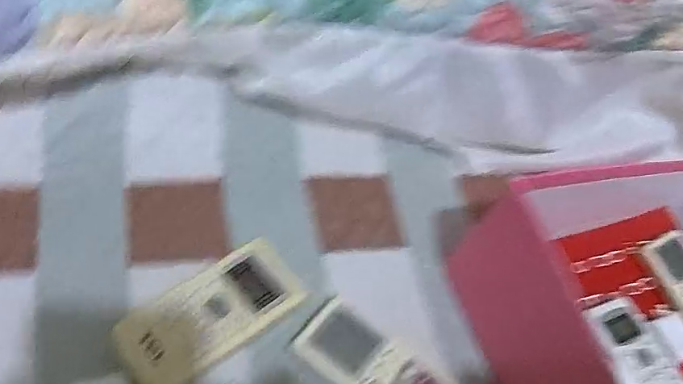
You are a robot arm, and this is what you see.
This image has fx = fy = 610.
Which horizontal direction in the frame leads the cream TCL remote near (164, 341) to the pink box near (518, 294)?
right
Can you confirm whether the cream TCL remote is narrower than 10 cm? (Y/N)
Y
